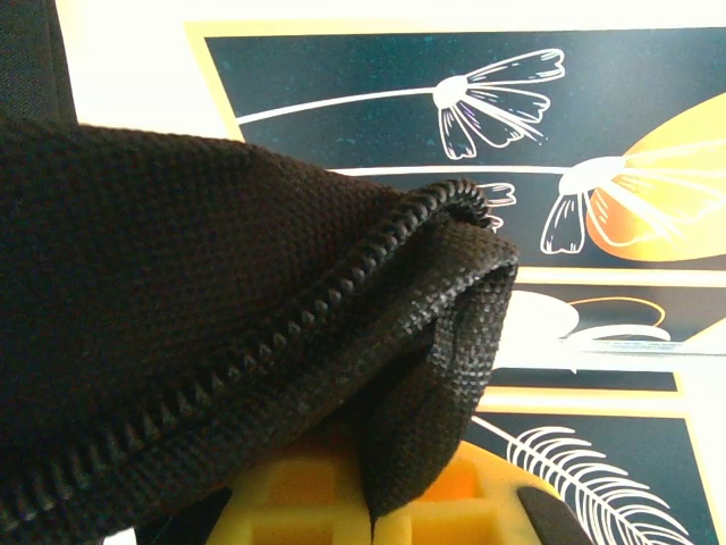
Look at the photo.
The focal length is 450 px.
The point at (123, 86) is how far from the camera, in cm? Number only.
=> 32.3
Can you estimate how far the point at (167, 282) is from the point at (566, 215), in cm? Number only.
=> 45.7
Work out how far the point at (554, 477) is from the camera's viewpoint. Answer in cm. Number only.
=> 70.3
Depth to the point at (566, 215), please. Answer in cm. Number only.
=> 44.7
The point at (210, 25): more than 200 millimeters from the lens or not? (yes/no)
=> Yes
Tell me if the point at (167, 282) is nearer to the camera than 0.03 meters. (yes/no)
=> No
